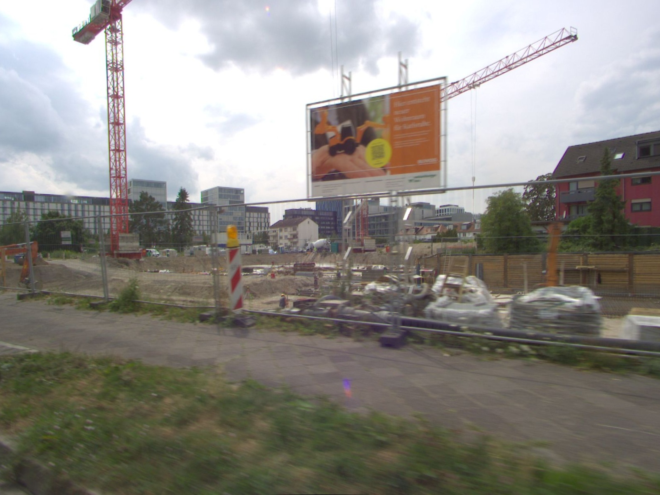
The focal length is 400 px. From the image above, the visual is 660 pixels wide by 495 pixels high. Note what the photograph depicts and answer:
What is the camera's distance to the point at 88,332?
6343mm

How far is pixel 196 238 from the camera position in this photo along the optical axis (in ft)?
24.5

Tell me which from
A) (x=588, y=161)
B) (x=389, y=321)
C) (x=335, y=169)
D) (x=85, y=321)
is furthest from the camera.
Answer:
(x=588, y=161)

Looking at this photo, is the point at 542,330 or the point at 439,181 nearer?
the point at 542,330

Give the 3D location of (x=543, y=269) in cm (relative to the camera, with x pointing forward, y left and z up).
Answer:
(3530, -1835, -186)

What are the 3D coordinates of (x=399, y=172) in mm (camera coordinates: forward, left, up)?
(8260, -1395, 1452)

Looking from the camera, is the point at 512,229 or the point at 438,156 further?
the point at 512,229

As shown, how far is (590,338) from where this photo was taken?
5.70 meters

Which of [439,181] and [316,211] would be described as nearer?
[316,211]

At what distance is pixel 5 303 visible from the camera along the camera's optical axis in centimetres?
975

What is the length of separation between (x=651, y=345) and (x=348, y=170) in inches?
229

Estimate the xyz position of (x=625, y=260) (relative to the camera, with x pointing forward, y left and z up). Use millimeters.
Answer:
(32448, -23170, -955)

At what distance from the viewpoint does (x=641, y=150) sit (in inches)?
1791

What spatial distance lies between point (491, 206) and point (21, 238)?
36841mm

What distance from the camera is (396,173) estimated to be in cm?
828

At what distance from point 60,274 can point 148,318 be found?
50.1m

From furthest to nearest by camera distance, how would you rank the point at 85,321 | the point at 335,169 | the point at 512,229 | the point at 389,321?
the point at 512,229, the point at 335,169, the point at 85,321, the point at 389,321

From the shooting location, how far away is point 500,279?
37064 millimetres

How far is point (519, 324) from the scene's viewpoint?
611cm

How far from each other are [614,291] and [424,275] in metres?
15.2

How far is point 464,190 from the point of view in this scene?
506 cm

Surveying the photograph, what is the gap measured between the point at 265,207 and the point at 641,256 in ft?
117

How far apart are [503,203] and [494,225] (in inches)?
80.7
